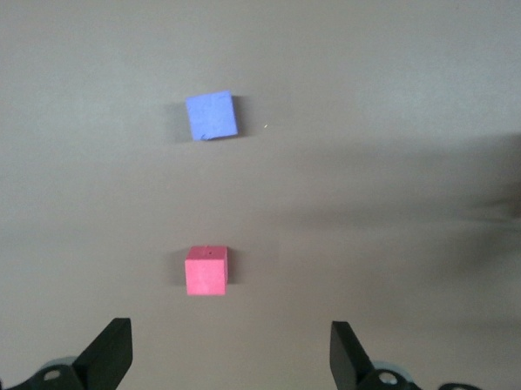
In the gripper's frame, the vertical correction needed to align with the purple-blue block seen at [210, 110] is 17.5 centimetres up.
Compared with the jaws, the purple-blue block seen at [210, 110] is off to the left.
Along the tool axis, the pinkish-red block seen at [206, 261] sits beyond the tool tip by 35.0 centimetres.
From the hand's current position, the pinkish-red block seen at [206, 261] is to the left.
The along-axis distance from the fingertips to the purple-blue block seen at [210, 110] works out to 31.4 centimetres.
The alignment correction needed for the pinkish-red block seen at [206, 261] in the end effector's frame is 6.0 centimetres left and 4.3 centimetres down.
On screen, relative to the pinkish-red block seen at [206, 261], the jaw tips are lower.
